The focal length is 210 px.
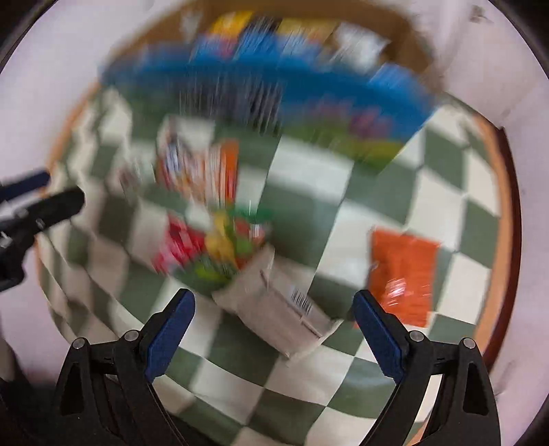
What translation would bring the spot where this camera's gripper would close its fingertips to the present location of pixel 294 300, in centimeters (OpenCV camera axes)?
(2.0, 3.3, 7.7)

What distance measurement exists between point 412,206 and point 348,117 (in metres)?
0.125

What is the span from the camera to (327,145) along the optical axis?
20.5cm

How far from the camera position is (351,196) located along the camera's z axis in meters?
0.210

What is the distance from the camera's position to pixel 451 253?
0.189 meters

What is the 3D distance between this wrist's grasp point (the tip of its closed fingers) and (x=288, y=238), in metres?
0.089

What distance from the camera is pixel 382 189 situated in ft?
0.678

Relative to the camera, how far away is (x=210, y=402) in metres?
0.203

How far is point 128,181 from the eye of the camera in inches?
9.55

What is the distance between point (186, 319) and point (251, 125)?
20.1cm

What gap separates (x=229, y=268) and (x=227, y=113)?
0.552ft

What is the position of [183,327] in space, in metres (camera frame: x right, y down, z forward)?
(-0.046, 0.049, 0.094)

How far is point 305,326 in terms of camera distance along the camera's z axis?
7.83 inches

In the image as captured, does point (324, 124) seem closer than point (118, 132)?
Yes

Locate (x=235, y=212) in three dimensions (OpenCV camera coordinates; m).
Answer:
(-0.041, -0.020, 0.220)

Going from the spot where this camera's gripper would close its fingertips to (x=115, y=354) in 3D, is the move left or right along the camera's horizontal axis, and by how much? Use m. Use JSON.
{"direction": "left", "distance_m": 0.060}

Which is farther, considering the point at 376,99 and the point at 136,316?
the point at 136,316

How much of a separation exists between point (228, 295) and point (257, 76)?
0.212 metres

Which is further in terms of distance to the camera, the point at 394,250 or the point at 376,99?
the point at 394,250

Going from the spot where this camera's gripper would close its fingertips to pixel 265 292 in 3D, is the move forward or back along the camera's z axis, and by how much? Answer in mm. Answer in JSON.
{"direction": "forward", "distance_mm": 83}

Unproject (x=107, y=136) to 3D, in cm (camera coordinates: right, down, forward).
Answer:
(-29.0, -16.4, 25.5)

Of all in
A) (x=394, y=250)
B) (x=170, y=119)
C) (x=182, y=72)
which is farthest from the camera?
(x=170, y=119)

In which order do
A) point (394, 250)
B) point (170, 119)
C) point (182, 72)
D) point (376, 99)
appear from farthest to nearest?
point (170, 119) > point (394, 250) > point (182, 72) > point (376, 99)

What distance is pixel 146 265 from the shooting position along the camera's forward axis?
0.775 ft

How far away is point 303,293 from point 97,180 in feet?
1.156

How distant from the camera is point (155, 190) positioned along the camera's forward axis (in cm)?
23.7

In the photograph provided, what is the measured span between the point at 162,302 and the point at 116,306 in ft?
0.320
